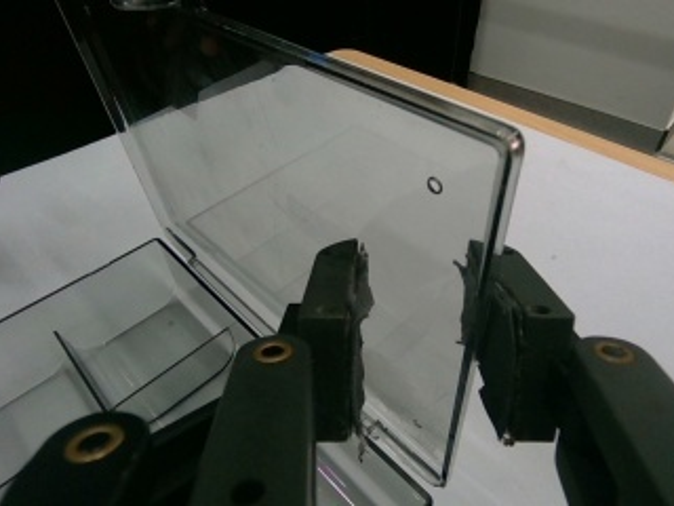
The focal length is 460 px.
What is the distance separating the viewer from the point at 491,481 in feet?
0.601

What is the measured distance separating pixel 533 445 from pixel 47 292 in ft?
0.911

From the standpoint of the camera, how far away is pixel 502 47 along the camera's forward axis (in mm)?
1511

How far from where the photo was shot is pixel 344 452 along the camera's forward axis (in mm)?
197

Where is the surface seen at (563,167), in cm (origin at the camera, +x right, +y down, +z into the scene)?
(17.4, -6.5, 33.6)

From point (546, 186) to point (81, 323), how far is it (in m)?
0.302

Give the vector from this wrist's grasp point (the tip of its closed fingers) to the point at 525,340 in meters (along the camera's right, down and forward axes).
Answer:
(0.012, 0.008, -0.040)

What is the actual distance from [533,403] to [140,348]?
0.220m

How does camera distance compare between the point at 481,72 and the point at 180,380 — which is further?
the point at 481,72

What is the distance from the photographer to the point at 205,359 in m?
0.237

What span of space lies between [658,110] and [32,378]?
1672 millimetres

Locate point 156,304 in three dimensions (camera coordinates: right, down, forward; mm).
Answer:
(-98, 28, 261)

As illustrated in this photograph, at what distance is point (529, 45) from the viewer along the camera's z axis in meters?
1.455

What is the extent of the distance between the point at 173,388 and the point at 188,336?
31 mm

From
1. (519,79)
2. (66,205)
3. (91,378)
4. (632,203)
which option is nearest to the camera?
(91,378)

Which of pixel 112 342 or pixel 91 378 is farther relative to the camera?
pixel 112 342

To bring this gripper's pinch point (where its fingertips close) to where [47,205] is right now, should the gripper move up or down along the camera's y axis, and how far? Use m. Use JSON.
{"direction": "up", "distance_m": 0.041}

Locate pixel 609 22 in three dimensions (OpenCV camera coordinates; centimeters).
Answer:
(81.0, -68.6, 128.4)

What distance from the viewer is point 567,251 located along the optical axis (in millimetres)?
273

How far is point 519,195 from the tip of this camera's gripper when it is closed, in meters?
0.238

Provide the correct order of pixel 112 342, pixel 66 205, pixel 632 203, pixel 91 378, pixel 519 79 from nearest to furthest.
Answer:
pixel 91 378, pixel 112 342, pixel 632 203, pixel 66 205, pixel 519 79

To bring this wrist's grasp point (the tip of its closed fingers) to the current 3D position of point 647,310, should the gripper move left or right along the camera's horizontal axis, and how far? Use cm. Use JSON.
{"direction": "right", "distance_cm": 15.2}

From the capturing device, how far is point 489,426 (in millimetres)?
199

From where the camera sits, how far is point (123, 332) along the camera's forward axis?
25.5cm

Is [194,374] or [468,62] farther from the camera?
[468,62]

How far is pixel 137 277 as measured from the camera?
0.242 meters

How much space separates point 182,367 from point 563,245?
232 millimetres
